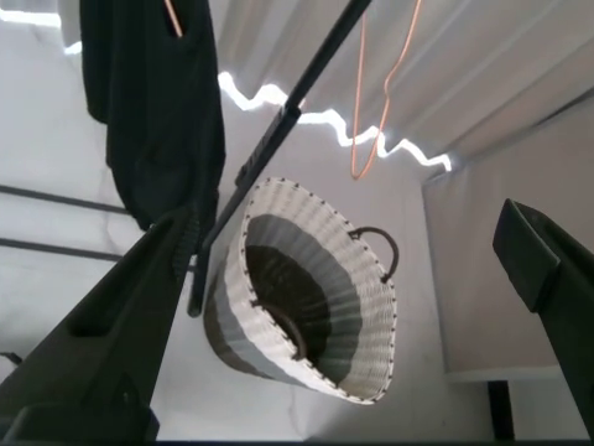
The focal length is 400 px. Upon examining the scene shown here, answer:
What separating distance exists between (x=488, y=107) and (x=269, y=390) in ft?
4.017

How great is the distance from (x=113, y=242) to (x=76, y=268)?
0.380ft

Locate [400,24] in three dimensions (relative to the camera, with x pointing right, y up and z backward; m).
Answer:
(0.299, 0.575, -1.140)

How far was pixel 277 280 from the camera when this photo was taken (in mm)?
1235

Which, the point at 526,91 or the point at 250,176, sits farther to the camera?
the point at 526,91

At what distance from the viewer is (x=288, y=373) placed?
911 millimetres

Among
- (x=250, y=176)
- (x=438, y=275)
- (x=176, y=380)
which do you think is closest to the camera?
(x=250, y=176)

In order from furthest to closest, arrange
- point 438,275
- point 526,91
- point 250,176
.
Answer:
point 438,275, point 526,91, point 250,176

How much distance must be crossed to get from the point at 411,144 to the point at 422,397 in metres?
1.015

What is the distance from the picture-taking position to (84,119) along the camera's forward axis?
4.063 feet

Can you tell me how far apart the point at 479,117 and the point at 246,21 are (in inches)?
35.57

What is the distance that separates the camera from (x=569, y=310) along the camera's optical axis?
0.152m

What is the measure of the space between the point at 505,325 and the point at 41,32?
174.3cm

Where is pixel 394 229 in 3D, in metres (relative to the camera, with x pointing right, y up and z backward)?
(0.392, -0.027, -1.601)

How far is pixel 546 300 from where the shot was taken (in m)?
0.171

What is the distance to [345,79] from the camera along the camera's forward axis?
4.559 feet

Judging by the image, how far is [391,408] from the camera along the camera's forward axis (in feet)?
4.442

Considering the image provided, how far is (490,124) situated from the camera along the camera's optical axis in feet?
4.855

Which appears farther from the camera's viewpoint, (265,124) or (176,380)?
(265,124)

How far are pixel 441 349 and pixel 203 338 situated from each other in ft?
2.936

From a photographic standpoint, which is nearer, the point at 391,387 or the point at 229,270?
the point at 229,270

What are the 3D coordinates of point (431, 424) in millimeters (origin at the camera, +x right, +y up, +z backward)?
(477, -714, -1391)

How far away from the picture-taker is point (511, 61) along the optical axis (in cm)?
120.1
